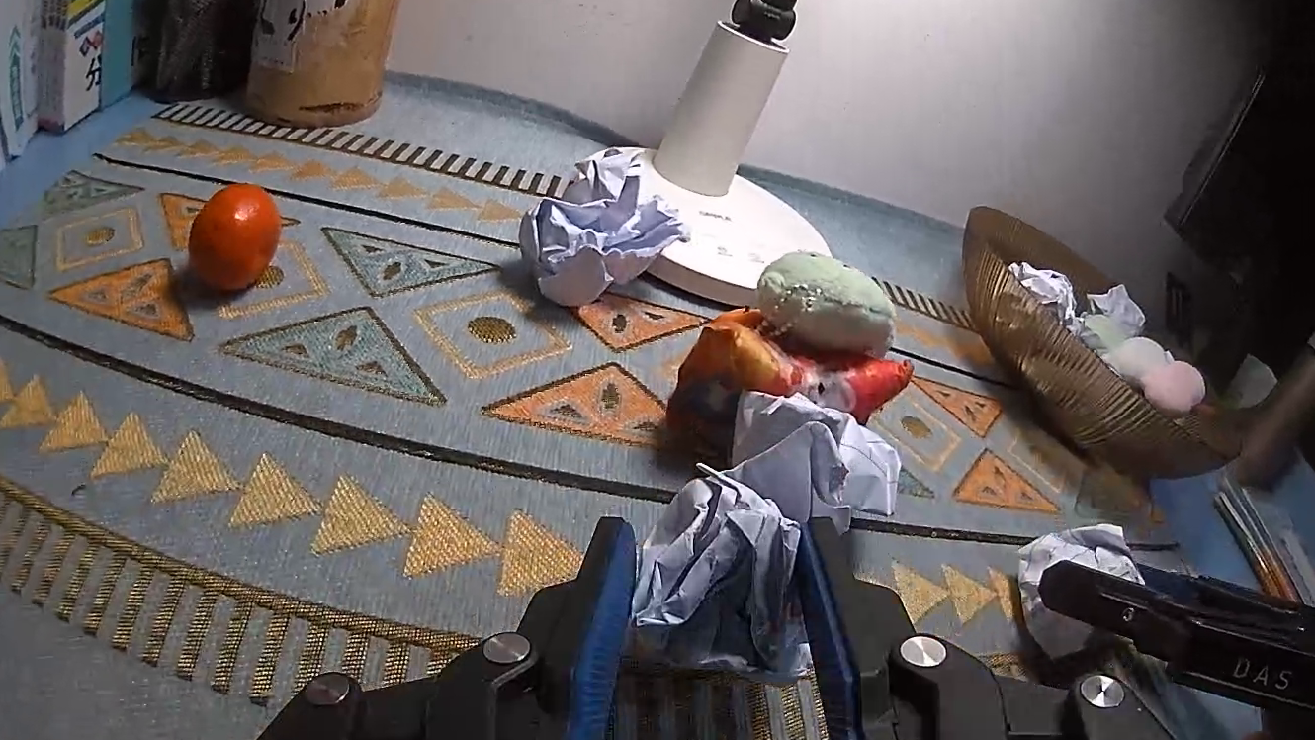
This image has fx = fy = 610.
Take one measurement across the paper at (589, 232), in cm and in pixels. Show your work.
Actual size ≈ 5.6 cm
Edges: (532, 273), (640, 197)
Apparent size = √((640 − 532)² + (273 − 197)²) = 132 px
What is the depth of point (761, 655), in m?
0.120
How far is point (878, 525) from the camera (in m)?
0.225
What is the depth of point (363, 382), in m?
0.178
